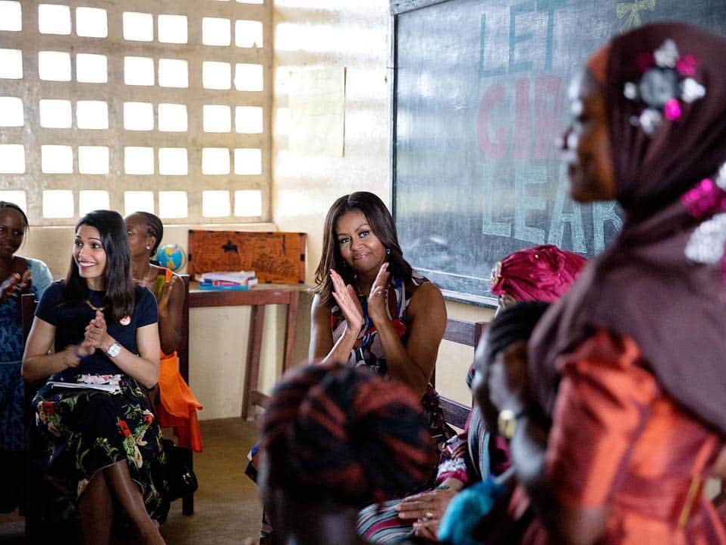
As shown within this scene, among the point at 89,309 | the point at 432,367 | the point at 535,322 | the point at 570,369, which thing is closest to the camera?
the point at 570,369

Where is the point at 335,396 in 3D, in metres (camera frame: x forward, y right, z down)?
(0.97, -0.03, 0.14)

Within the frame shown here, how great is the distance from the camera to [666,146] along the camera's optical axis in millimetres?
936

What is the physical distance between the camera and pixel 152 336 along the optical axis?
321 cm

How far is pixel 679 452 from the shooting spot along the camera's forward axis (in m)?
0.95

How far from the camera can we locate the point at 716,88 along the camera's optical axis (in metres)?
0.93

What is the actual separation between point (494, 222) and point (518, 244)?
0.18m

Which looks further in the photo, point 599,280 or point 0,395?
point 0,395

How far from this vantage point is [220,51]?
523cm

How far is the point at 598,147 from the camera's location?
96 centimetres

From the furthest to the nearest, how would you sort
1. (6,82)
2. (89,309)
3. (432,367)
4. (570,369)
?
(6,82)
(89,309)
(432,367)
(570,369)

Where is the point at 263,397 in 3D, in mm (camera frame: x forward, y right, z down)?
(5002, -595, 747)

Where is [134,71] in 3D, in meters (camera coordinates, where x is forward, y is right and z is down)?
(5.04, -1.38, -1.21)

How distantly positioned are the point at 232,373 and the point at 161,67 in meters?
1.96

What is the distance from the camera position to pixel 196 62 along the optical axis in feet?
16.9

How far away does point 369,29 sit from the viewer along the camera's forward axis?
4305mm

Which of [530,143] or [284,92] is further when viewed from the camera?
[284,92]

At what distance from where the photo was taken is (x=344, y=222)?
9.28ft

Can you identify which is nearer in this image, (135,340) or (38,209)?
(135,340)

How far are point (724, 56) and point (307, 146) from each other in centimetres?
416

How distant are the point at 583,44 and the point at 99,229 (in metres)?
1.89

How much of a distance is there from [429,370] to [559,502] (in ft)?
5.60

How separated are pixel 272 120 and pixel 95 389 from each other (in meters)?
2.80
